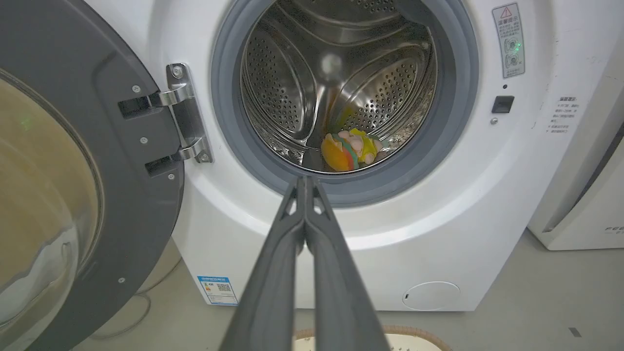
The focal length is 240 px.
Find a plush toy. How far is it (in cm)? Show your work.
Position in the image: (349, 147)
Opposite edges: (323, 155), (381, 143)
Apparent size = √((381 − 323)² + (155 − 143)²) = 59 px
True size ≈ 16.7 cm
Depth = focal length × true size ÷ apparent size = 240 × 16.7 ÷ 59 = 67.9 cm
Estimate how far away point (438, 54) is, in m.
0.304
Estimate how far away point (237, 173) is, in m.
0.382
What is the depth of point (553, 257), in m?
0.637
